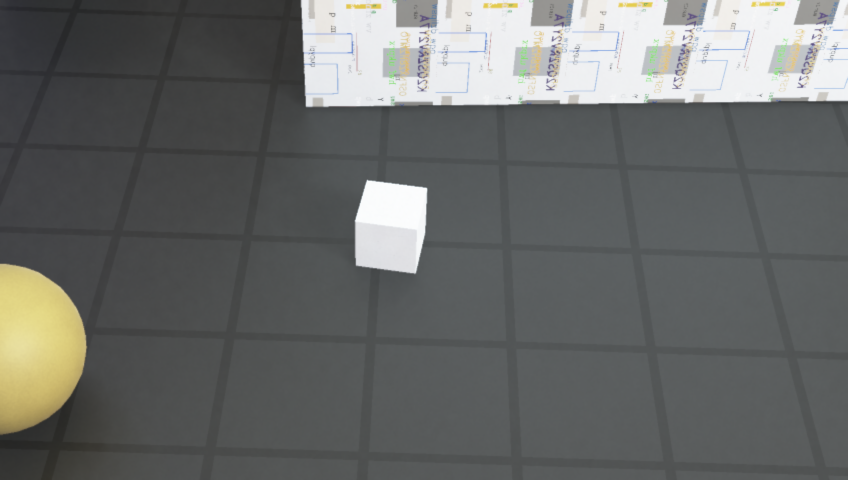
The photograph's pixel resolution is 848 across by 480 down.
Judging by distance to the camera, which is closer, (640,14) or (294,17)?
(640,14)

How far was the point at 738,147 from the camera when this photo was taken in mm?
537

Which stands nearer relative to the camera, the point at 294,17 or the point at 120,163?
the point at 120,163

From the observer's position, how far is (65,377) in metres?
0.394

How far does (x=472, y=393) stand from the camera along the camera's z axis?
1.419 ft

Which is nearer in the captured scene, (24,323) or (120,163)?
(24,323)

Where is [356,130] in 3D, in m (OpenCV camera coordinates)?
(-0.030, -0.049, 0.537)

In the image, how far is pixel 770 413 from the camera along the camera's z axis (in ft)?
1.412

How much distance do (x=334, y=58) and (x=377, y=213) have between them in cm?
9.8

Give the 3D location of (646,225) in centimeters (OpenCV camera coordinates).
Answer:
(9.2, -0.6, 49.9)

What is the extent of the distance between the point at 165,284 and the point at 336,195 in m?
0.083

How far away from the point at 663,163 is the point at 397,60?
125mm

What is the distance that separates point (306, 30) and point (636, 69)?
149mm

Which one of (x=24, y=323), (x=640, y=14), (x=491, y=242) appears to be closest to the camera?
(x=24, y=323)

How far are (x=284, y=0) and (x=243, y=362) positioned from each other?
0.238m

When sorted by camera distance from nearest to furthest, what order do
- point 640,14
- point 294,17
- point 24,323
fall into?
point 24,323, point 640,14, point 294,17

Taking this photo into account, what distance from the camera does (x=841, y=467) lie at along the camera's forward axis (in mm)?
414

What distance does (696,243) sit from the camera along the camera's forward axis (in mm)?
492

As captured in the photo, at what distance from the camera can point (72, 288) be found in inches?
18.23

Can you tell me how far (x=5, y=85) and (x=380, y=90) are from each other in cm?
17.2

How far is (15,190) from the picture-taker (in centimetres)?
50.2

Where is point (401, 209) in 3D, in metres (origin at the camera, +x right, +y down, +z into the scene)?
(-0.009, -0.012, 0.466)

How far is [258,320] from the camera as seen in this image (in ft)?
1.491
